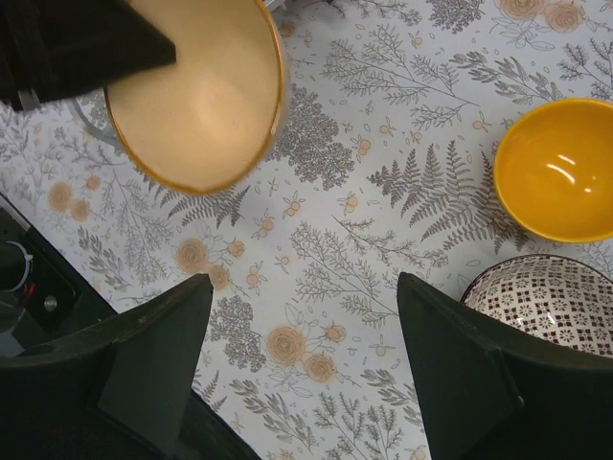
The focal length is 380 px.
The z-distance from the camera to the patterned bowl at x=552, y=297 is 29.8 cm.
Counting only the direction the gripper points, the yellow-orange bowl at x=554, y=157 is ahead of the jaw tips by 17.1 cm.
Relative to my fingers, the patterned bowl at x=552, y=297 is on my right.
Horizontally, the yellow-orange bowl at x=554, y=157 is offset from the gripper to the right.
Seen from the wrist camera, the beige bowl at x=196, y=120 is offset from the fingertips by 6.6 cm left.
